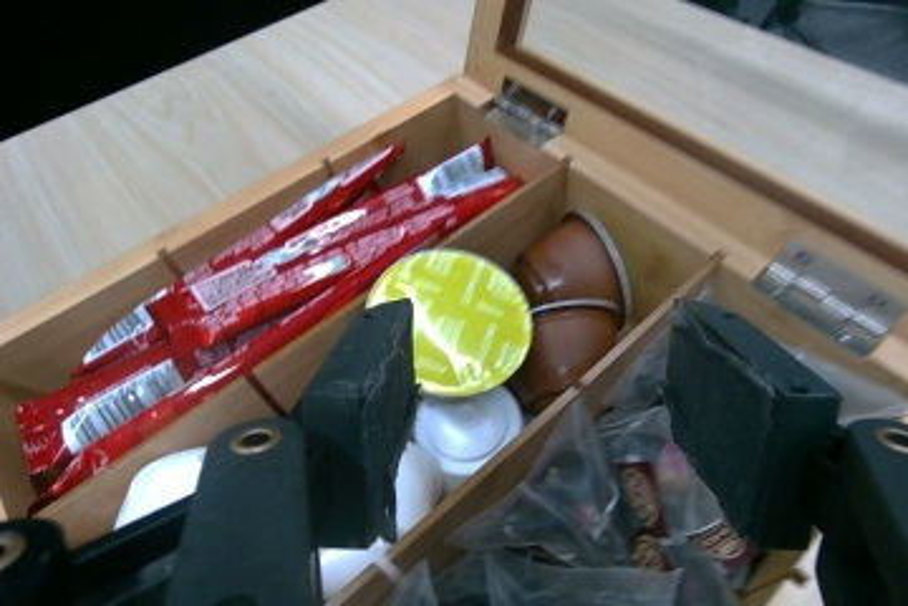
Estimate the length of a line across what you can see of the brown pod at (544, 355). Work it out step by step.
Real span ≈ 4.2 cm
Edges: (510, 386), (598, 306)
Apparent span = √((598 − 510)² + (386 − 306)²) = 119 px
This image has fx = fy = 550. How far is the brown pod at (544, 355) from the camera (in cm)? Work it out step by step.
Distance = focal length × real span / apparent span = 550 × 4.2 / 119 = 19.4 cm
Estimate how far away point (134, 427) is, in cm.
15.8
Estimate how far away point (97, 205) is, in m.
0.326
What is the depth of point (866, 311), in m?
0.166
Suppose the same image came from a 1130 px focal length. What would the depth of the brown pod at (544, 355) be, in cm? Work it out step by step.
Distance = focal length × real span / apparent span = 1130 × 4.2 / 119 = 39.9 cm
